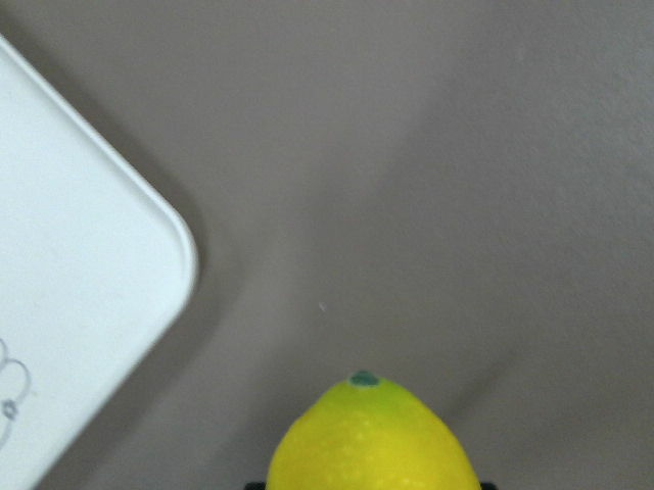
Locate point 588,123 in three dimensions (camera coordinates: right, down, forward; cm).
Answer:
(10.5, -4.9, 19.1)

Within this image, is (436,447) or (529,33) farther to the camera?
(529,33)

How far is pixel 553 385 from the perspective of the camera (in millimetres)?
194

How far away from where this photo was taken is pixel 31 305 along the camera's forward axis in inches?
9.83

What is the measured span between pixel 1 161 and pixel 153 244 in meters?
0.103

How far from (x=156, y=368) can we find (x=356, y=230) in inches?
4.75

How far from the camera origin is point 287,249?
0.220 metres

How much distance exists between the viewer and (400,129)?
208 millimetres

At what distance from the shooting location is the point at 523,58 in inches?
7.75

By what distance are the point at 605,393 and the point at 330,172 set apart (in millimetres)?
147

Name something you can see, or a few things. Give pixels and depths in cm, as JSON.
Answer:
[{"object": "yellow lemon", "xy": [374, 439], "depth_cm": 12.7}]

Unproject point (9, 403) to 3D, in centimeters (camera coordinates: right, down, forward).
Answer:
(-17.2, 8.6, 25.3)

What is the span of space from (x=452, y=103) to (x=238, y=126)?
99 millimetres

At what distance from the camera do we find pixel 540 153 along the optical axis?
196 mm

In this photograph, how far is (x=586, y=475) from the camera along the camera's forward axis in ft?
0.628

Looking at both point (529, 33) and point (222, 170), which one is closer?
point (529, 33)

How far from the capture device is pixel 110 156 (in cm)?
22.6

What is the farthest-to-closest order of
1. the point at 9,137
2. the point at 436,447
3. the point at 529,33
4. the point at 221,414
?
the point at 9,137 → the point at 221,414 → the point at 529,33 → the point at 436,447
